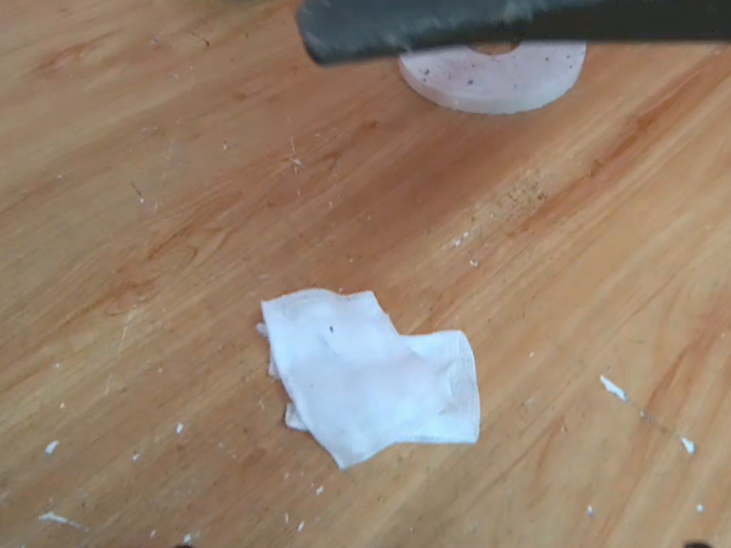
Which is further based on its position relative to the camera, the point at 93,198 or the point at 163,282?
the point at 93,198

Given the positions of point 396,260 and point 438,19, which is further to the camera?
point 396,260

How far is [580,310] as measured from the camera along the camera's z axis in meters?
0.244

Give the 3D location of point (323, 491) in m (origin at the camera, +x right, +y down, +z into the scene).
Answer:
(-0.014, 0.074, 0.214)

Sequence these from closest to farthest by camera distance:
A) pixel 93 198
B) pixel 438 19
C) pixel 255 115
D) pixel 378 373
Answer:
1. pixel 438 19
2. pixel 378 373
3. pixel 93 198
4. pixel 255 115

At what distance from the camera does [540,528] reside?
0.645 feet

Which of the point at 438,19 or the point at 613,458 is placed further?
the point at 613,458

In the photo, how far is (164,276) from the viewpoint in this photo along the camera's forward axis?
280 mm

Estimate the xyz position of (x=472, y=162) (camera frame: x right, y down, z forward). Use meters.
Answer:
(0.060, -0.058, 0.303)

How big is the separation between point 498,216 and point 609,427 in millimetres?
110

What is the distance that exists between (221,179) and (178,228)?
1.34 inches

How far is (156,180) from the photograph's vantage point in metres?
0.318

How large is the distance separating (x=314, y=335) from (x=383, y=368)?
0.103 feet

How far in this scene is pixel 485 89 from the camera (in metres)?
0.321

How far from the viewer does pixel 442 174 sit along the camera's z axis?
0.301m

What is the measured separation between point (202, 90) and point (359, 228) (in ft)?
0.483

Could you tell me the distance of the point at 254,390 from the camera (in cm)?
24.2

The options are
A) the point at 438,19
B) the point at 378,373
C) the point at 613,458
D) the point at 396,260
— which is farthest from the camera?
the point at 396,260

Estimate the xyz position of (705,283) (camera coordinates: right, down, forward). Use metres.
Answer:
(0.158, 0.004, 0.243)

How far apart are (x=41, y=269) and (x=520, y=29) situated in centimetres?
26.7

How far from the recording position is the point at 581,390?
223 mm

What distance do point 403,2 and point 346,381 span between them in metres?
0.157

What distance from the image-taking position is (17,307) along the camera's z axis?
0.914ft
